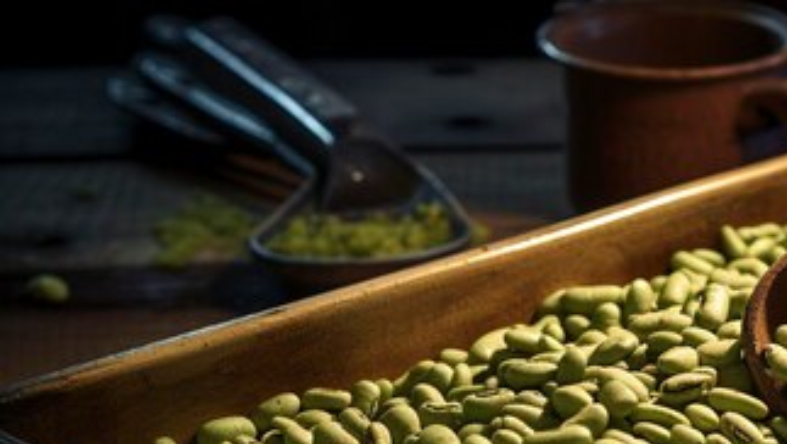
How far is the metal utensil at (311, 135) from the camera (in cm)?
82.3
